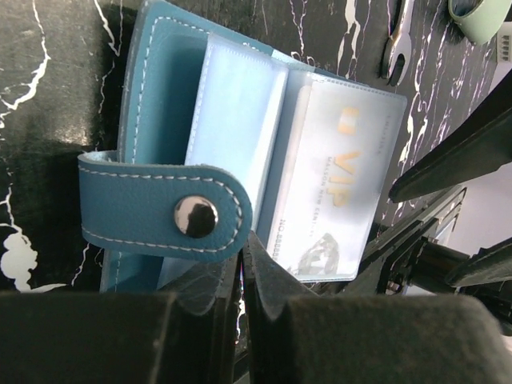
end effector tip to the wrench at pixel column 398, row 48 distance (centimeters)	17
